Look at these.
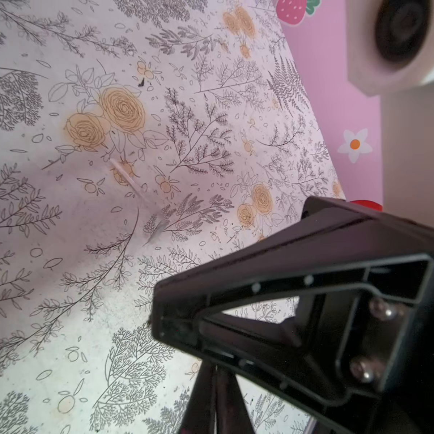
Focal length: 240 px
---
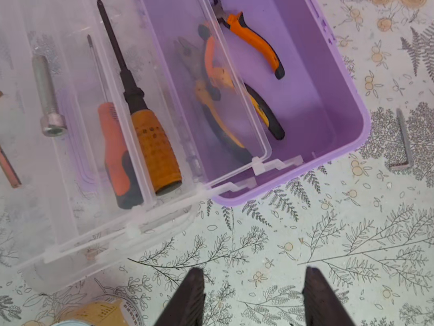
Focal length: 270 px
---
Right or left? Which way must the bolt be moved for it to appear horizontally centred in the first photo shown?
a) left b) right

a

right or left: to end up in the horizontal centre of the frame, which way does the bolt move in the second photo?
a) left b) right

b

